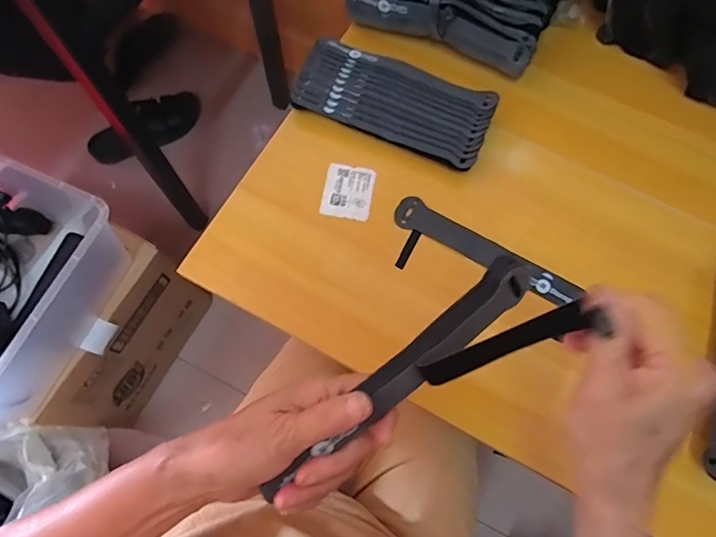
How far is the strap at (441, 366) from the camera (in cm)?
27.3
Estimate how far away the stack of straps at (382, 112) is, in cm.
49.9
